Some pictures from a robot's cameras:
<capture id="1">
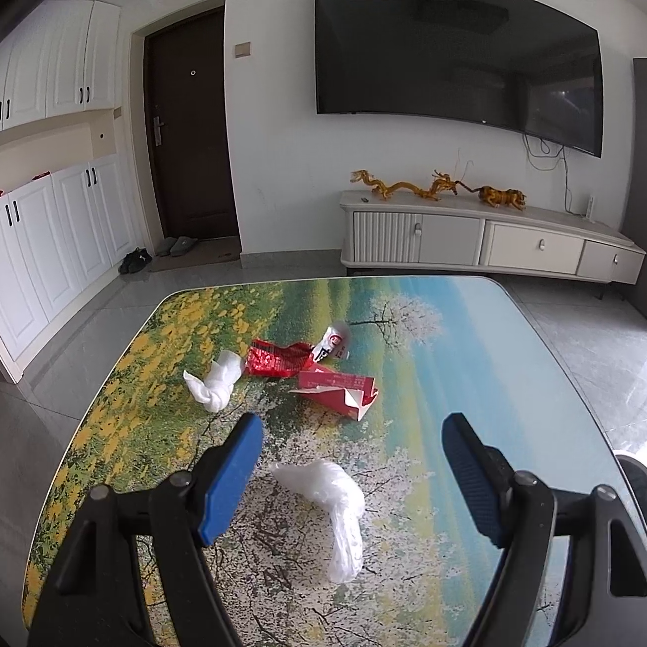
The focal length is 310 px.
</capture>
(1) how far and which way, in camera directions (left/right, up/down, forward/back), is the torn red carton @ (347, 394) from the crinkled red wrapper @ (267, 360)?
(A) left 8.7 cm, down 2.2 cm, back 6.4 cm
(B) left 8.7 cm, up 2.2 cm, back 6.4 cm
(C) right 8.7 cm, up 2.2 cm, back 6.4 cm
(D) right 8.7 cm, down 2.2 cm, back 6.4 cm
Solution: D
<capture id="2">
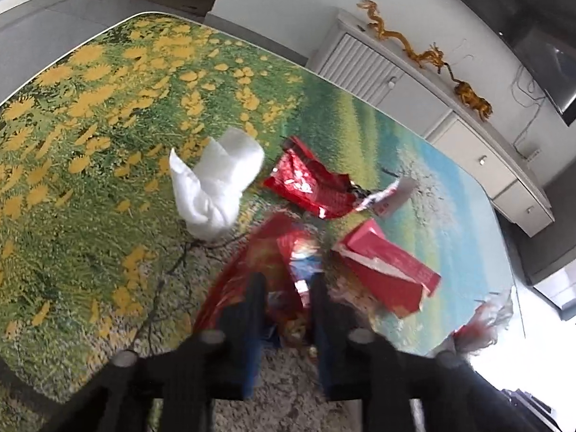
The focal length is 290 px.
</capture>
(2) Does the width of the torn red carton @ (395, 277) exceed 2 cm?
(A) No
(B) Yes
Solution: B
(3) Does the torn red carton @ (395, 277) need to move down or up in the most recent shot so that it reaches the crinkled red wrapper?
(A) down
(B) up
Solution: B
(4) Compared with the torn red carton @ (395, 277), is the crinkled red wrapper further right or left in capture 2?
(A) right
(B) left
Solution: B
